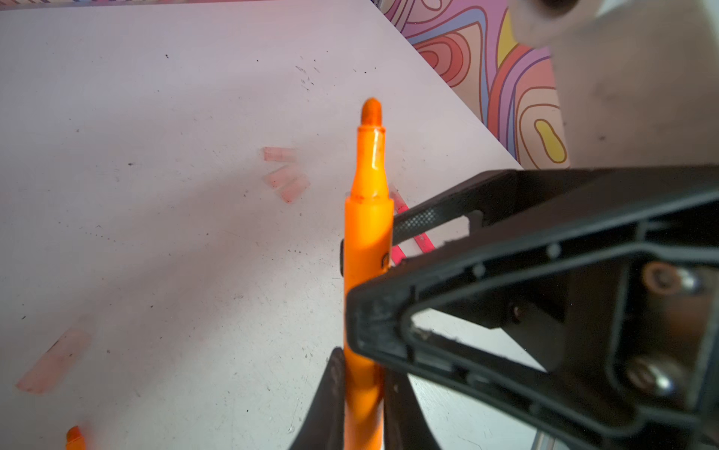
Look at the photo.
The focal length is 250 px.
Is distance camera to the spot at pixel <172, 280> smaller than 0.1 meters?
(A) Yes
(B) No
(B) No
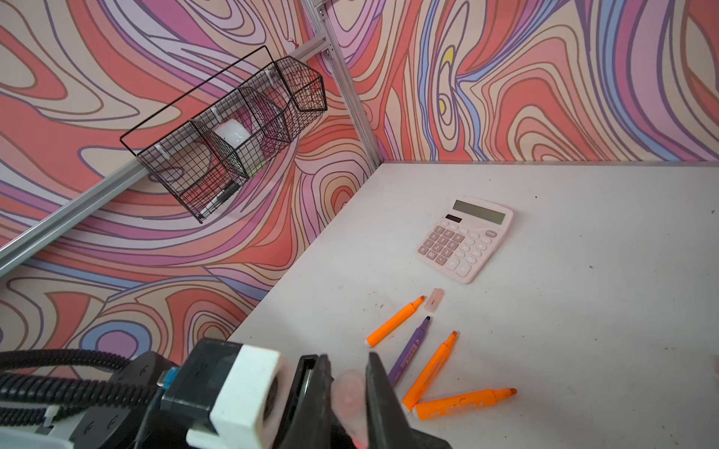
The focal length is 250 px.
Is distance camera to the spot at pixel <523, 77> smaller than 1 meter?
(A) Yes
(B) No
(A) Yes
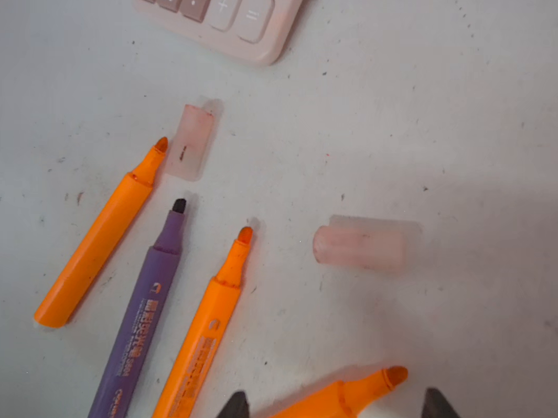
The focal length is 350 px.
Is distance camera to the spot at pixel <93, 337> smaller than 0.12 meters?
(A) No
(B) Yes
(A) No
